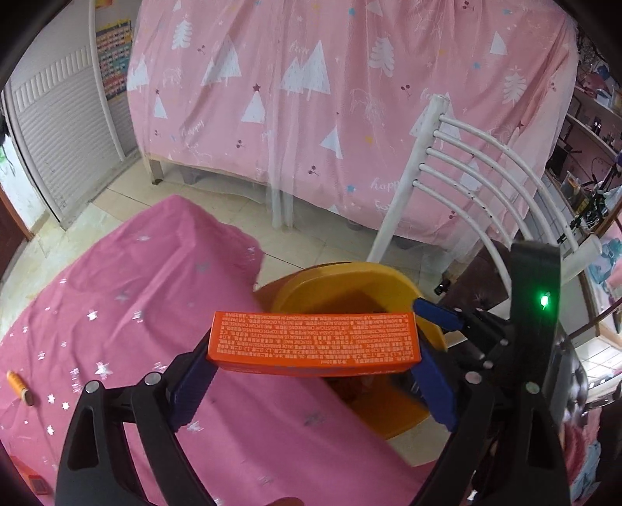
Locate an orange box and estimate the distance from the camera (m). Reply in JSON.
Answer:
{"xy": [315, 343], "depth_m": 0.094}

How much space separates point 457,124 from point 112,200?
6.325 ft

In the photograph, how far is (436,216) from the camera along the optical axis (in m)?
0.799

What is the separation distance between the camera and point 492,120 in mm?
538

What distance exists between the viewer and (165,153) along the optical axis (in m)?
1.054

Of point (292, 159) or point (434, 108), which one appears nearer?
point (434, 108)

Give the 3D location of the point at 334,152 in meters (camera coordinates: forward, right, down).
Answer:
(0.813, 0.082, -0.415)

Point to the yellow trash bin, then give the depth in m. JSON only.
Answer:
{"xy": [350, 276], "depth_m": 0.326}

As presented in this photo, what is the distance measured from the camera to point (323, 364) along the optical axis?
88 millimetres

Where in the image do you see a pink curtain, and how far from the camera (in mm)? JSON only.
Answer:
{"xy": [331, 97], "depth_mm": 691}

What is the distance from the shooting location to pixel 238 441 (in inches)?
4.20

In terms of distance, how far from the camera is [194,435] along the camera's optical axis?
10.4 cm

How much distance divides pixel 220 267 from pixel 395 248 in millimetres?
1122

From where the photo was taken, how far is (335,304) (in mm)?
370

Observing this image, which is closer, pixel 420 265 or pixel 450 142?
pixel 450 142

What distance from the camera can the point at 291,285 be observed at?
291 mm

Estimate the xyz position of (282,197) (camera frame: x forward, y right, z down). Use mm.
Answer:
(1024, -136, -297)

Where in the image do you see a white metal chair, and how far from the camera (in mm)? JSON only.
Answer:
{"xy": [466, 171], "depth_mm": 314}

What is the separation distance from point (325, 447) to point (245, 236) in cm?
27.2

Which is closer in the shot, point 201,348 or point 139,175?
point 201,348

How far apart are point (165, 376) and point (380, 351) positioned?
8.6 centimetres

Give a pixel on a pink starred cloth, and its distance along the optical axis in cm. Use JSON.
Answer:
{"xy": [128, 311], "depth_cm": 13.9}

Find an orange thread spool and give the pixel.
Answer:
[19,387]
